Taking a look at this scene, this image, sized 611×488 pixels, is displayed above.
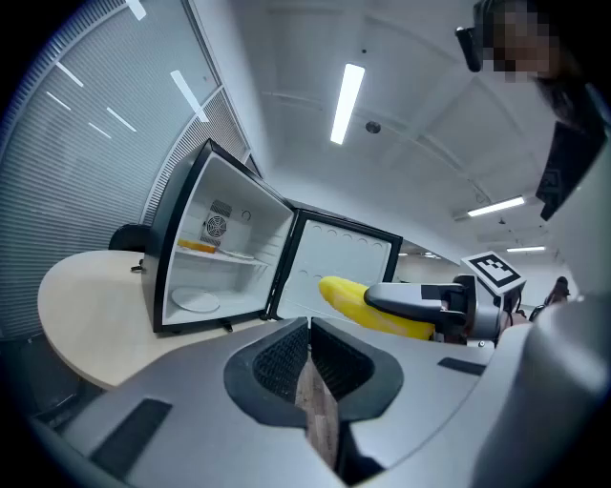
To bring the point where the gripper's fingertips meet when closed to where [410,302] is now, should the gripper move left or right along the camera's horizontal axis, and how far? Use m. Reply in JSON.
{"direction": "right", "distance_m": 0.090}

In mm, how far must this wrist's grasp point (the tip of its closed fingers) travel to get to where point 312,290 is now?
426

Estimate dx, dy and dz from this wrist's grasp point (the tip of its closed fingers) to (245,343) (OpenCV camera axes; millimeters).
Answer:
(-41, 1, -43)

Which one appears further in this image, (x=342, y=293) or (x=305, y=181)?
(x=305, y=181)

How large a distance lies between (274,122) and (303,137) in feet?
2.803

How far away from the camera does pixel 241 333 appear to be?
78mm

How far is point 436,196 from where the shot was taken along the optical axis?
2656 millimetres

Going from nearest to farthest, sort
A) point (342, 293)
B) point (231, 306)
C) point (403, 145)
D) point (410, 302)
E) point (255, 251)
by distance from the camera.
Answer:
point (410, 302) → point (342, 293) → point (231, 306) → point (255, 251) → point (403, 145)

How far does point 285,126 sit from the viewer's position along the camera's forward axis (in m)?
2.679

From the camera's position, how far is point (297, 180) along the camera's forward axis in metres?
3.199

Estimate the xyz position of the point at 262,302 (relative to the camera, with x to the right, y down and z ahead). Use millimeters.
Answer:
(-183, 239, 553)

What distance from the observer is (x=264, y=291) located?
0.558 metres

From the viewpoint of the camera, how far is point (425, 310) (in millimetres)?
103

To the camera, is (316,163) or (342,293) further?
(316,163)

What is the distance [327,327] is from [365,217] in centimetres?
323.9

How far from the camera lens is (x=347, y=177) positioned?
3000 millimetres

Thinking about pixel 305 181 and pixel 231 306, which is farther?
pixel 305 181

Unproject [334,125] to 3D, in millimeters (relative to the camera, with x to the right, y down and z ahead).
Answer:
(389, -1671, 1657)

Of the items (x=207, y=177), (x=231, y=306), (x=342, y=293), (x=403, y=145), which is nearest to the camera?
(x=342, y=293)

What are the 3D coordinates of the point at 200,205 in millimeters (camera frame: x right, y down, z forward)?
(-381, -140, 438)

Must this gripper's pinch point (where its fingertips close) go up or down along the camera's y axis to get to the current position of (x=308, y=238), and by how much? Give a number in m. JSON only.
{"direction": "up", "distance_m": 0.076}

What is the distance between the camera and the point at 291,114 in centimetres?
234.4

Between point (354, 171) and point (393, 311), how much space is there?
3.466 m

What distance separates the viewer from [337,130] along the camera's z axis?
1.730m

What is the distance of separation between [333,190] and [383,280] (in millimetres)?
2956

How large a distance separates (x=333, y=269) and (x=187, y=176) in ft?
1.661

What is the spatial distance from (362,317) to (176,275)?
0.568 m
